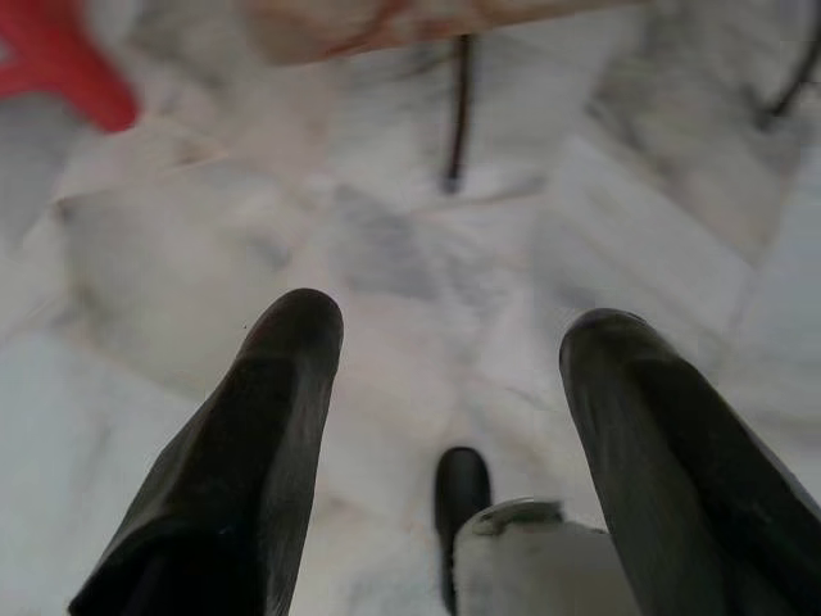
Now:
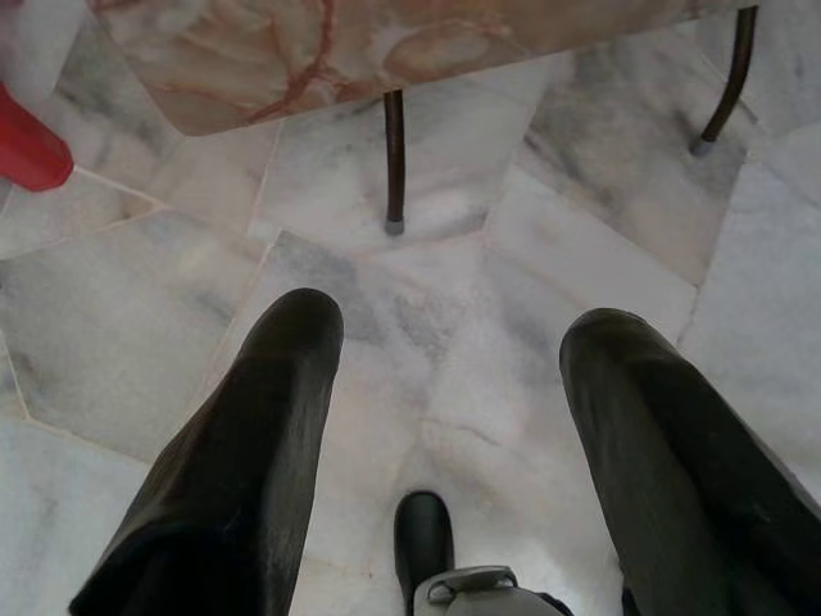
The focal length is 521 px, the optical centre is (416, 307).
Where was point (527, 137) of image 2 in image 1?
[589, 105]
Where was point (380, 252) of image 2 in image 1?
[436, 210]
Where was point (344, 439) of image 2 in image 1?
[390, 390]
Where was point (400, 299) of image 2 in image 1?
[453, 257]
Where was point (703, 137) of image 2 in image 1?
[771, 114]
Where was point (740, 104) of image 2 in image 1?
[810, 83]
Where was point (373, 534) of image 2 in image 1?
[414, 485]
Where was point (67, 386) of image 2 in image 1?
[125, 321]
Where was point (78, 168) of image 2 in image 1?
[149, 112]
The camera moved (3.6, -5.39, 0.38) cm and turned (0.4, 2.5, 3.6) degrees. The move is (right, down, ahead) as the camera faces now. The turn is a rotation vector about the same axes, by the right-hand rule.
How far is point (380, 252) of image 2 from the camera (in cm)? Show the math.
In image 1: (436, 210)
Lens distortion: small
With the camera's turn undone = (436, 210) rotated by (-0.4, -2.5, -3.6) degrees = (407, 213)
Shift in y = 213 - 252 = -39 px
Pixels from centre = 213 - 307 = -94 px
Depth = (focal length * move down - pixels from centre * move ahead) / shift = (521 * (-5.39) - (-94) * 0.38) / (-39) = (-2808.19 - (-35.72)) / (-39) = -2772.47 / (-39) = 71.1 cm
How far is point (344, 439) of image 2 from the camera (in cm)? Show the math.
In image 1: (390, 390)
Lens distortion: small
With the camera's turn undone = (390, 390) rotated by (-0.4, -2.5, -3.6) degrees = (373, 396)
Shift in y = 396 - 439 = -43 px
Pixels from centre = 396 - 307 = 89 px
Depth = (focal length * move down - pixels from centre * move ahead) / shift = (521 * (-5.39) - 89 * 0.38) / (-43) = (-2808.19 - 33.82) / (-43) = -2842.01 / (-43) = 66.1 cm
